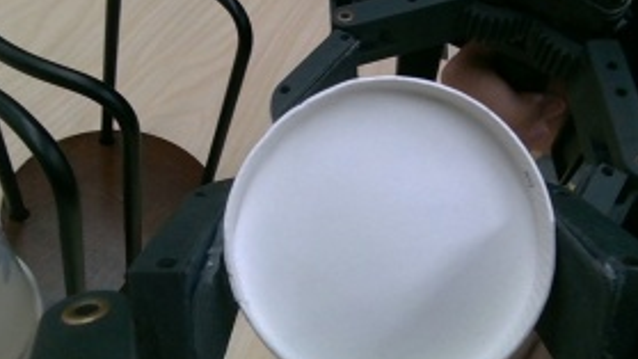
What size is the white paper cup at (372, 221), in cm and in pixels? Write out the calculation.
True size ≈ 5.2 cm
Edges: (275, 124), (506, 355)
Size in the image = √((506 - 275)² + (355 - 124)²) = 327 px
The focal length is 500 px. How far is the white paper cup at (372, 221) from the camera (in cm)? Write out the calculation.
Depth = focal length × true size / size in the image = 500 × 5.2 / 327 = 8.0 cm
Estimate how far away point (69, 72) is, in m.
0.147
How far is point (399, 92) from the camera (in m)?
0.084
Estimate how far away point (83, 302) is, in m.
0.069
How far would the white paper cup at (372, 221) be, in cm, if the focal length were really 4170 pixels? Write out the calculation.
Depth = focal length × true size / size in the image = 4170 × 5.2 / 327 = 66.3 cm
